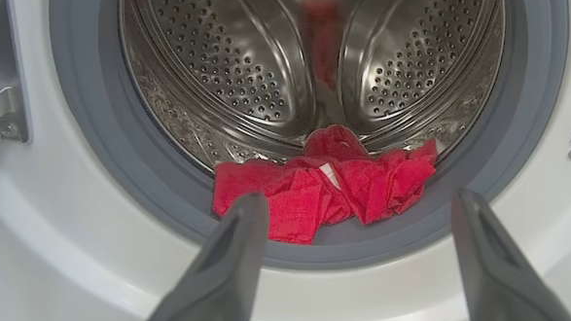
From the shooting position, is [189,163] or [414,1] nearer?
[189,163]

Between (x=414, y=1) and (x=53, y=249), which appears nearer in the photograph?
(x=53, y=249)

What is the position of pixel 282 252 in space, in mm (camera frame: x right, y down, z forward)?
(-1, 72, 386)

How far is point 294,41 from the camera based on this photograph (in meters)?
0.639

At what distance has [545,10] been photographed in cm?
26.3

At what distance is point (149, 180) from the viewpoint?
14.04 inches

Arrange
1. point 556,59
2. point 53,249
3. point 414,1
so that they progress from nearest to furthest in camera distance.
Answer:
point 556,59, point 53,249, point 414,1

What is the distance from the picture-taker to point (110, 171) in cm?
34.9

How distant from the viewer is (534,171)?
33.1cm

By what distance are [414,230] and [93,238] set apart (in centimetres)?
24.4

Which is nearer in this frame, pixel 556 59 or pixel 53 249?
pixel 556 59

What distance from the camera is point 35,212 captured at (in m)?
0.372

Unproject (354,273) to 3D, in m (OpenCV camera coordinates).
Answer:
(0.058, 0.094, 0.397)

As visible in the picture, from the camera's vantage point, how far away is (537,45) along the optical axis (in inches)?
10.92

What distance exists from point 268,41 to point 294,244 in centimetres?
34.1

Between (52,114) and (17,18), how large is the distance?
64mm

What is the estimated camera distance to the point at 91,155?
348 millimetres

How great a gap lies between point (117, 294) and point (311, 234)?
0.159m

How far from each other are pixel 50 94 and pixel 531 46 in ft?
1.015

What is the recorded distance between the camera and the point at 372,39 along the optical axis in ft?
2.035

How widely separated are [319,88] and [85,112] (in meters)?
0.391

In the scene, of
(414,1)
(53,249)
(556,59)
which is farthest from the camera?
(414,1)

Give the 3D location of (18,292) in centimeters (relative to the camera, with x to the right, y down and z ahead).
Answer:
(-20.0, 10.0, 39.7)
